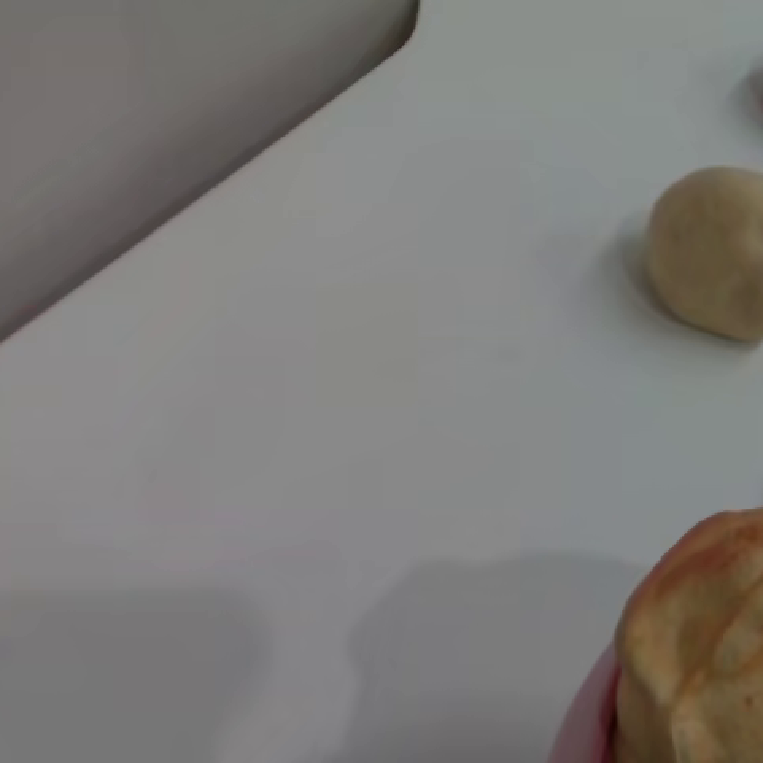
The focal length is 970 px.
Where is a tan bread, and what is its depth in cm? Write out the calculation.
Location: (735, 258)
Edge pixels: (714, 332), (757, 173)
Apparent size = sqrt((757 - 714)**2 + (332 - 173)**2) = 165 px
True size ~ 5.8 cm
Depth = focal length * true size / apparent size = 970 * 5.8 / 165 = 34.1 cm
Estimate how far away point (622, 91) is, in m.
0.443
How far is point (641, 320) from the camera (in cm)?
37.2
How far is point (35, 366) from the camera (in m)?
0.350
